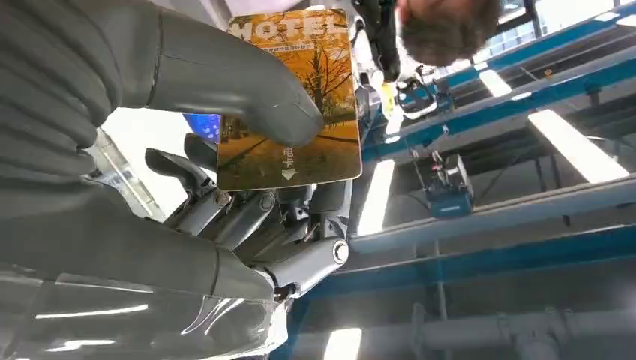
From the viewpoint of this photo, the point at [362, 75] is 73.1 in away.
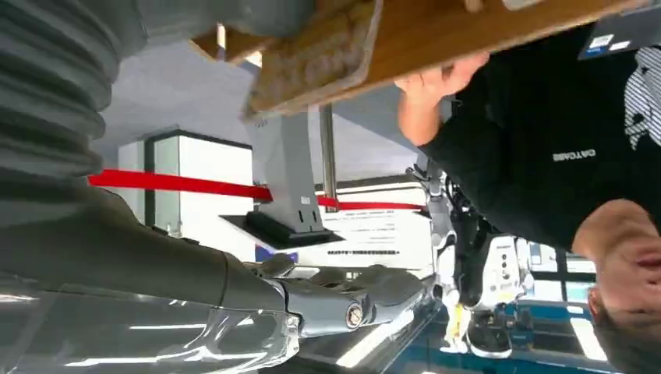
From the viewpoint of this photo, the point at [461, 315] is 72.6 in away.
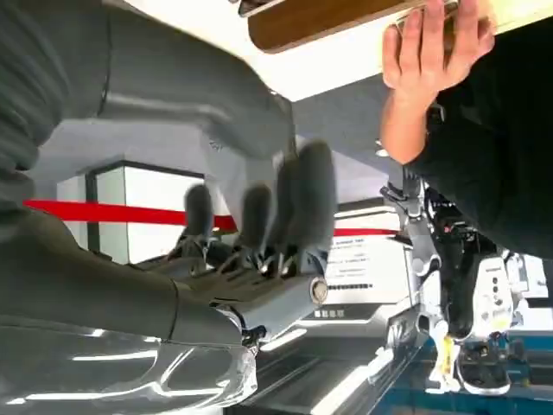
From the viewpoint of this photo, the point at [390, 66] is 15.8 in away.
